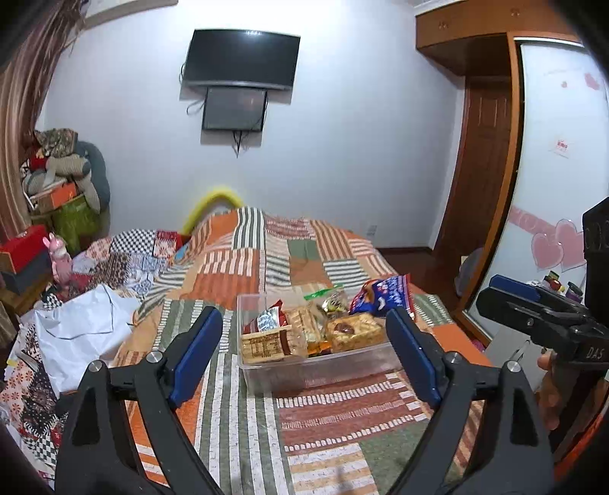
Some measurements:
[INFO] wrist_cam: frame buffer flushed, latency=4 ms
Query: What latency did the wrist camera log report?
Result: The log reported a latency of 4 ms.
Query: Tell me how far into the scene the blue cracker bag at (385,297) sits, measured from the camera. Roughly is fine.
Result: Roughly 0.34m.
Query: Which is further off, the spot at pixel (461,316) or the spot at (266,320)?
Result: The spot at pixel (461,316) is more distant.
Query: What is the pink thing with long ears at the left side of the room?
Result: A pink bunny figure
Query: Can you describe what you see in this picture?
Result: A clear plastic box of packaged snacks sits on a bed with a colorful patchwork-patterned cover, between two open gripper jaws, in a room with a screen mounted on a white wall.
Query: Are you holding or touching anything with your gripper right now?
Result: The gripper's jaws are open on either side of a clear plastic box of snacks, but I can't tell whether they are touching it.
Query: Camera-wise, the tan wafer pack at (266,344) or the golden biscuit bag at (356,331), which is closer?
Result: The tan wafer pack, I think.
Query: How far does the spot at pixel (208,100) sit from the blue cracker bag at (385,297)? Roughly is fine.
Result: That's roughly 1.45m.
